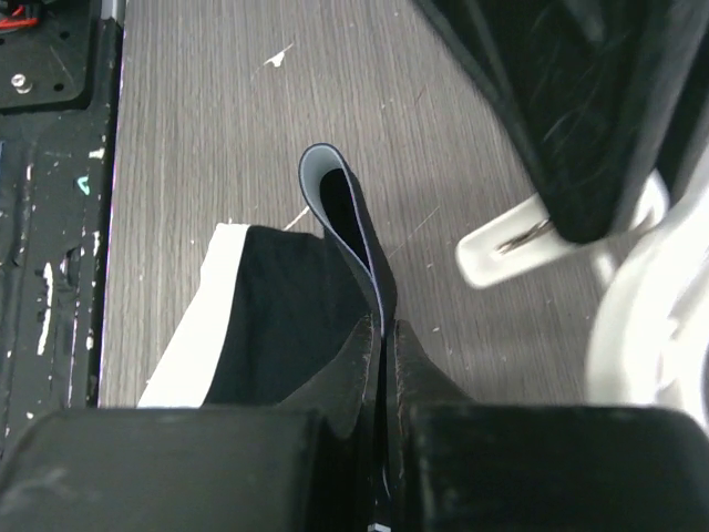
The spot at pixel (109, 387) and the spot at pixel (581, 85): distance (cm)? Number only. 25.1
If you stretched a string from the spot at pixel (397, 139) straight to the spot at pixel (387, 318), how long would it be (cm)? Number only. 17.3
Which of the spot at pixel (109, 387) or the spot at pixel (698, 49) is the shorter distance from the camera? spot at pixel (698, 49)
